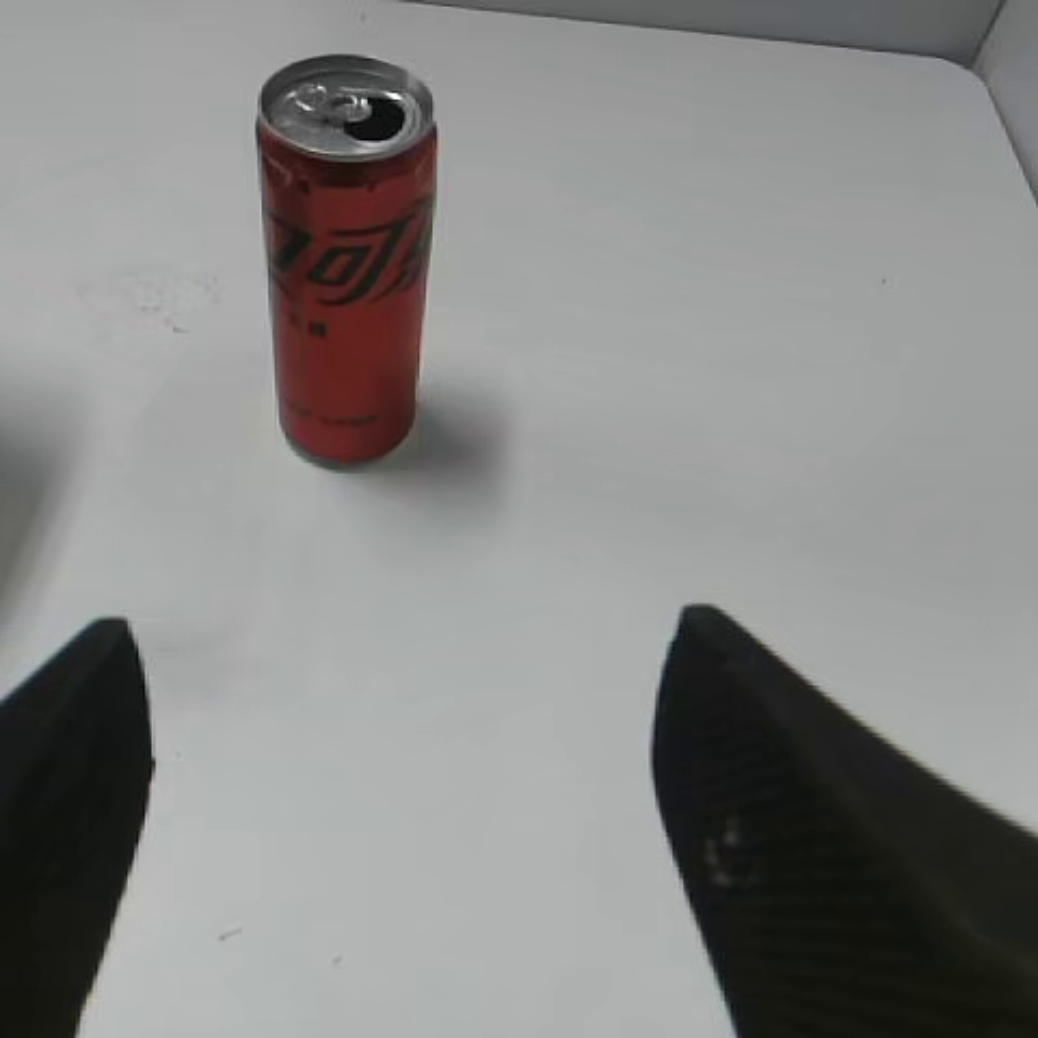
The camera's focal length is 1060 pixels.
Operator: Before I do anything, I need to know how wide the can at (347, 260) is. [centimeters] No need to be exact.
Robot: 5 cm
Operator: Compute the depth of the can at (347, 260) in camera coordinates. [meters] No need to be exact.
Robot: 0.33 m
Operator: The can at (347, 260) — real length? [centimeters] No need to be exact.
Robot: 14 cm
